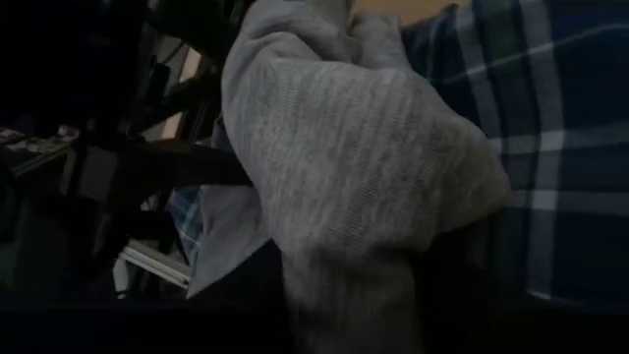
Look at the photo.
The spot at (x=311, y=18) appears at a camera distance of 10.3 cm.
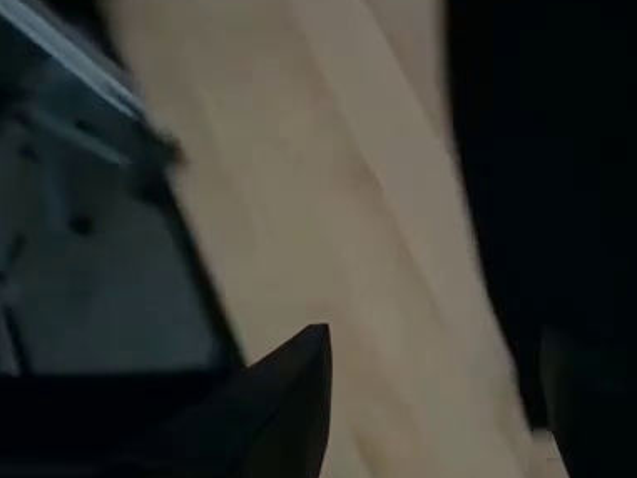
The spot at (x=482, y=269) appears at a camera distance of 28.6 cm.
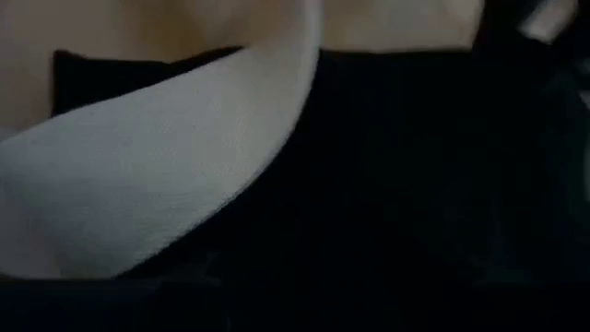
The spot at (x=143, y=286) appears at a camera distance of 3.5 cm.
